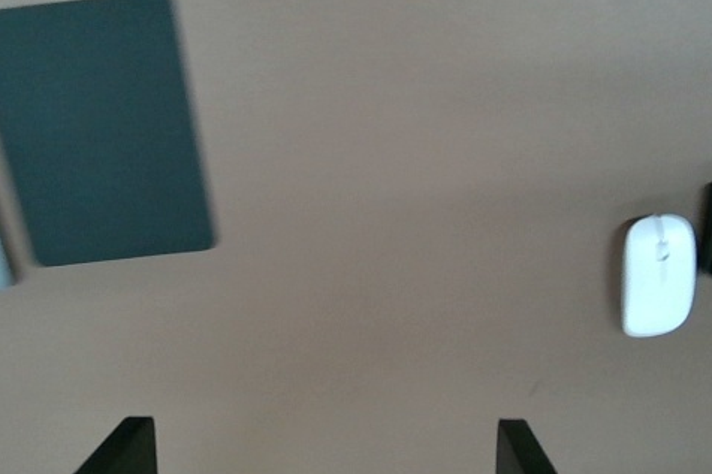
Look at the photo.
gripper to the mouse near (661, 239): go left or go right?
right
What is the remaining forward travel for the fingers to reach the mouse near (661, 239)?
about 0.324 meters
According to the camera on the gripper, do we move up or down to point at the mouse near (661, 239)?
up
